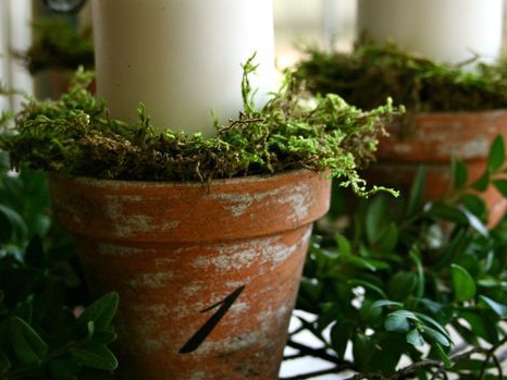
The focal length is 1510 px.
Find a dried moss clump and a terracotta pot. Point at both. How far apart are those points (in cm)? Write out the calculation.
Dried moss clump: at (196, 157), depth ≈ 58.0 cm
Terracotta pot: at (195, 271), depth ≈ 60.4 cm
Offset across the image ≈ 4.5 cm
Depth offset = 60.4 − 58.0 = 2.4 cm
Distance = √(offset across the image² + depth offset²) = √(4.5² + 2.4²) = 5.1 cm
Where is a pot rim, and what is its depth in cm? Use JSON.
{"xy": [189, 184], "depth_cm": 58.0}
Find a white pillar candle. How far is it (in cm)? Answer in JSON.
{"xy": [183, 36], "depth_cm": 60.7}
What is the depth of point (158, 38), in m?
0.608
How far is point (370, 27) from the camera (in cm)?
75.4
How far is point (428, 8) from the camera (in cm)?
73.3
